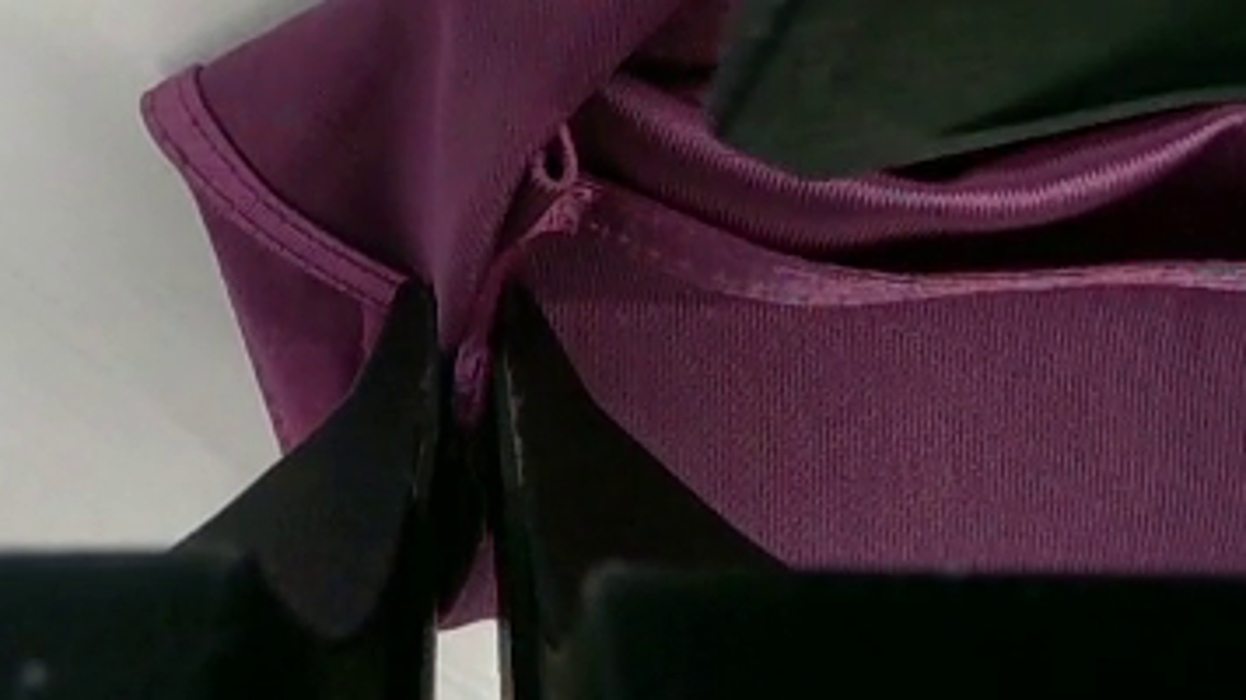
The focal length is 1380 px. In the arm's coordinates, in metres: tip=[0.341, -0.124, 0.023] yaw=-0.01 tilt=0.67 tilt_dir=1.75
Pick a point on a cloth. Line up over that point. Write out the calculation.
Cloth: pixel (1244, 337)
Where the gripper would land: (481, 297)
Gap right in the picture ≈ 0.081 m
Gap up in the picture ≈ 0.003 m
Picture right, in the arm's axes = (cos(yaw), sin(yaw)) = (cos(-0.01), sin(-0.01)) = (1.000, -0.010)
Picture up, in the arm's axes = (-sin(yaw), cos(yaw)) = (0.010, 1.000)
Move = gap right * picture right + gap up * picture up = 0.081 * (1.000, -0.010) + 0.003 * (0.010, 1.000) = (0.081, 0.002) m
Target = tip + move = (0.341, -0.124) + (0.081, 0.002) = (0.422, -0.122) m
Length of the move = sqrt(0.081^2 + 0.002^2) = 0.081 m
Lined up before the move (within 0.02 m)? 0.081 >= 0.02, so no
